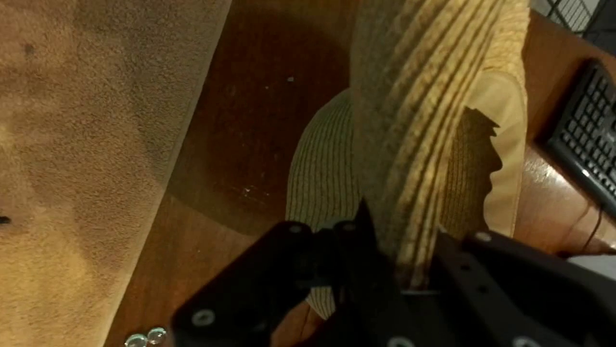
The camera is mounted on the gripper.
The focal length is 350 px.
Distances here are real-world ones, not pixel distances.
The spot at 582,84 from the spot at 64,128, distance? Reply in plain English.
From the spot at 582,84 to the spot at 64,128 it is 59.8 cm.
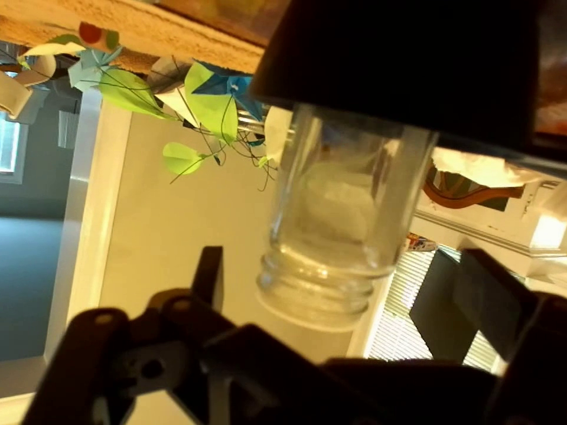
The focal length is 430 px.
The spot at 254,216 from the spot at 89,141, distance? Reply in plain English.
From the spot at 254,216 to the spot at 89,141 it is 78.2 cm.
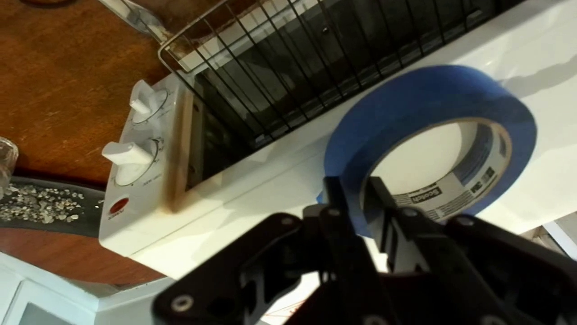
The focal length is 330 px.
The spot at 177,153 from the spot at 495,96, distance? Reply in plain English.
From the spot at 177,153 to the spot at 495,96 it is 19.1 cm.
